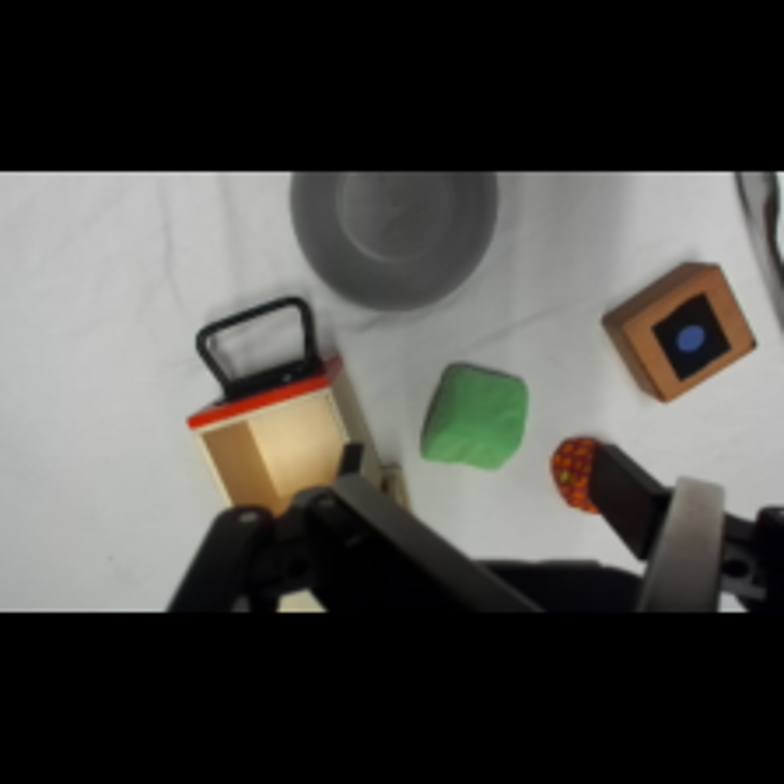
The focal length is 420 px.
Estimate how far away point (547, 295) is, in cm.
38.5
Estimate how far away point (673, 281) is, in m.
0.359
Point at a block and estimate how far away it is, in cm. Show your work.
Location: (687, 327)
Edges: (655, 286), (709, 376)
Apparent span = √((709 - 655)² + (376 - 286)²) = 105 px
Real span ≈ 9.3 cm
Distance from the camera = focal length × real span / apparent span = 420 × 9.3 / 105 = 37.2 cm
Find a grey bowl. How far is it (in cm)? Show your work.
Location: (386, 239)
Edges: (299, 241), (491, 241)
Apparent span = 491 - 299 = 192 px
Real span ≈ 15.2 cm
Distance from the camera = focal length × real span / apparent span = 420 × 15.2 / 192 = 33.2 cm
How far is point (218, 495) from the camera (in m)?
0.442
